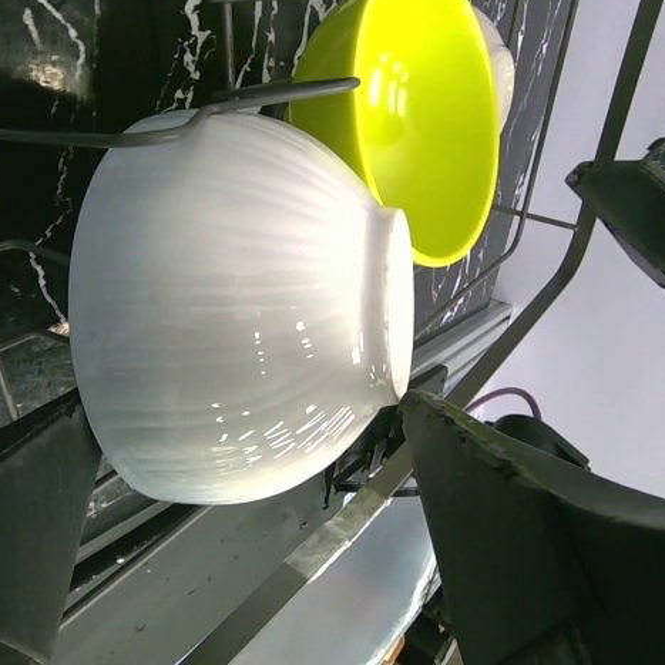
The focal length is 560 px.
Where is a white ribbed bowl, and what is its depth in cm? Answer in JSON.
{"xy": [241, 281], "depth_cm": 11.4}
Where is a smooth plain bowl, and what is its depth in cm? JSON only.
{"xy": [415, 131], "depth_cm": 25.8}
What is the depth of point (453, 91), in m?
0.250
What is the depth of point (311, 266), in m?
0.119
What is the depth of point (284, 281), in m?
0.116
